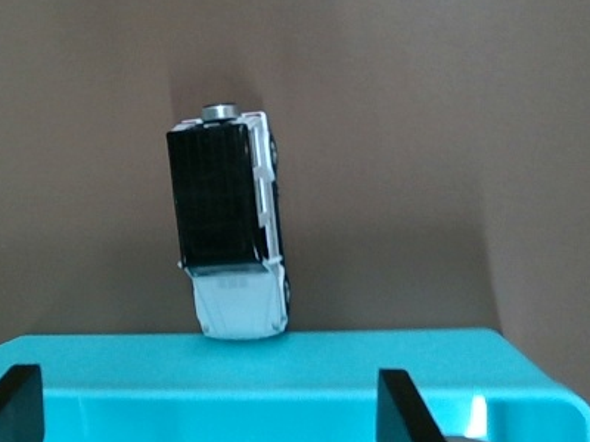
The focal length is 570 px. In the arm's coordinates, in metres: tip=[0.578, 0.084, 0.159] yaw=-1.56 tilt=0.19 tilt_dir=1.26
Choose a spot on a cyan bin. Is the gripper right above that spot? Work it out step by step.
Cyan bin: at (171, 428)
Going straight down, the gripper lands at: (261, 300)
Offset right in the picture ≈ -0.051 m
Offset up in the picture ≈ -0.073 m
Picture right, in the arm's axes = (cos(yaw), sin(yaw)) = (cos(-1.56), sin(-1.56)) = (0.011, -1.000)
Picture up, in the arm's axes = (-sin(yaw), cos(yaw)) = (1.000, 0.011)
Move = offset right × picture right + offset up × picture up = -0.051 × (0.011, -1.000) + (-0.073) × (1.000, 0.011) = (-0.074, 0.050) m
Goal = tip + move = (0.578, 0.084) + (-0.074, 0.050) = (0.504, 0.134) m
Length of the move = √((-0.074)² + 0.050²) = 0.089 m
Lined up (within 0.02 m)? 0.089 ≥ 0.02, so no
